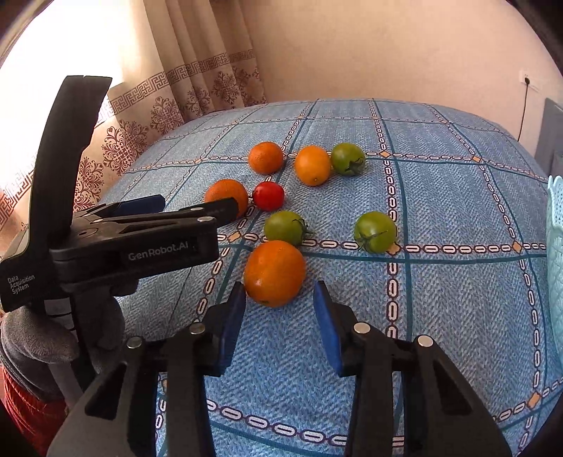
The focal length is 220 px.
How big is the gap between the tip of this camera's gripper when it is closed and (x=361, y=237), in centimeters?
6.1

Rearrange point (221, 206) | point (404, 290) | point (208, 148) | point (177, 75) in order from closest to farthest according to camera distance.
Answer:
point (404, 290) → point (221, 206) → point (208, 148) → point (177, 75)

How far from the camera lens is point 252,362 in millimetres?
110

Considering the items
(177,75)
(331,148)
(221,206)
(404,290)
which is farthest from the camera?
(177,75)

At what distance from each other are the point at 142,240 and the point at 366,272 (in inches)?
5.03

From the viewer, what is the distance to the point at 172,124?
517 mm

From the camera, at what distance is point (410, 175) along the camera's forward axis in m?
0.183

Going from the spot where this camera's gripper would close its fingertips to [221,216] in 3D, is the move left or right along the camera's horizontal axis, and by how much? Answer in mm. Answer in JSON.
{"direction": "left", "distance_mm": 39}

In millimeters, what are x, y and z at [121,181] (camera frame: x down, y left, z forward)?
(-96, 301, 325)

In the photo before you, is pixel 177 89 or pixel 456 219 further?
pixel 177 89

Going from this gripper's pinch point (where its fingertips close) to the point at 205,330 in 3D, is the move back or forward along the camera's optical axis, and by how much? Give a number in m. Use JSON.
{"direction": "back", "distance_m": 0.054}

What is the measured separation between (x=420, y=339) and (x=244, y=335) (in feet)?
0.323

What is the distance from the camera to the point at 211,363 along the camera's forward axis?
0.062m

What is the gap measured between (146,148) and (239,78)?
0.638m

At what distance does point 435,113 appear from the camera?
10.76 inches

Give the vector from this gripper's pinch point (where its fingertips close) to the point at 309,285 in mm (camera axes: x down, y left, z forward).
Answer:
(-2, -19, 7)

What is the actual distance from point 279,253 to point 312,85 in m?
1.079

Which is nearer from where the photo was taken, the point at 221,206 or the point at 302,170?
the point at 221,206

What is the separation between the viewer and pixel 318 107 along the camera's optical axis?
36.3 cm

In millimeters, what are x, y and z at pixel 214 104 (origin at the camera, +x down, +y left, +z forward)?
(-476, 240, 683)

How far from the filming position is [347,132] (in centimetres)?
26.0

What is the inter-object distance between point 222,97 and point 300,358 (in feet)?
2.836

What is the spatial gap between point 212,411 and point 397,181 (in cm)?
23.4

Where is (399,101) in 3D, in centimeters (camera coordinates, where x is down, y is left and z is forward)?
(-27.7, -25.6, 34.5)

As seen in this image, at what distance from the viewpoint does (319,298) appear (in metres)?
0.100

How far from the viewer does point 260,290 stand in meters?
0.118
